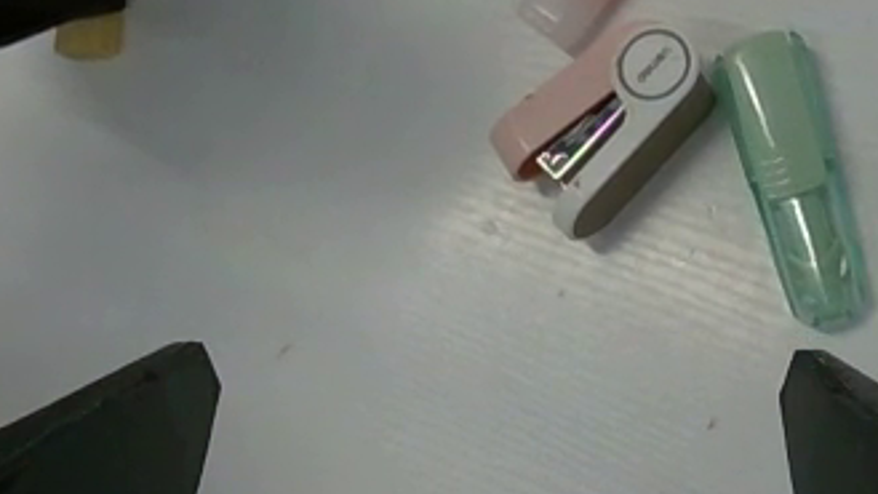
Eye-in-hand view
**Which direction and how far sideways to align the fingertips with the green highlighter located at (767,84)? (in cm)**
7.0 centimetres right

**how much further forward from the gripper tips to the green highlighter
(in cm)**
14.2 centimetres

